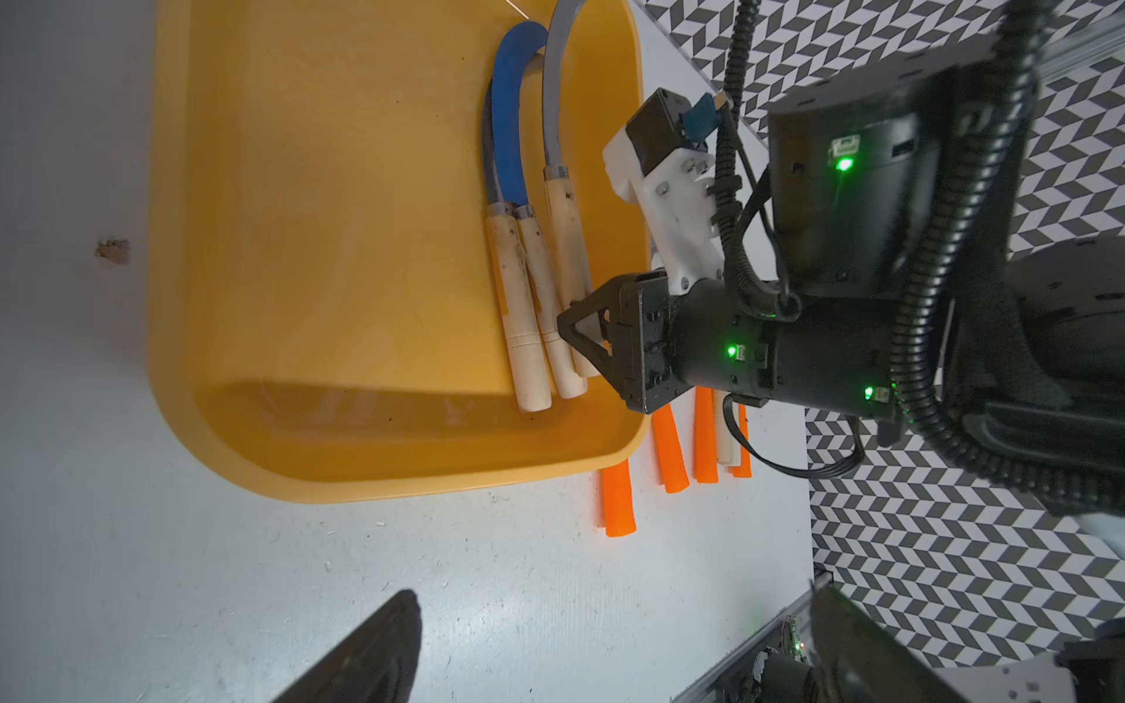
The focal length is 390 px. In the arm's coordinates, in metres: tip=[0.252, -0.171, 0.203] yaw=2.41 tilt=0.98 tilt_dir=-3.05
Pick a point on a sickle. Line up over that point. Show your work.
Sickle: at (567, 224)
Where the gripper would land: (355, 511)
Gap right in the picture ~ 0.103 m
Gap up in the picture ~ 0.179 m
Picture right, in the arm's axes = (cos(yaw), sin(yaw)) = (cos(2.41), sin(2.41)) = (-0.744, 0.668)
Picture up, in the arm's axes = (-sin(yaw), cos(yaw)) = (-0.668, -0.744)
Move = gap right * picture right + gap up * picture up = 0.103 * (-0.744, 0.668) + 0.179 * (-0.668, -0.744) = (-0.196, -0.064) m
New position = tip + move = (0.252, -0.171) + (-0.196, -0.064) = (0.056, -0.235) m
Length of the move = sqrt((-0.196)**2 + (-0.064)**2) = 0.206 m
Lined up to begin with (within 0.02 m)? 0.206 >= 0.02, so no
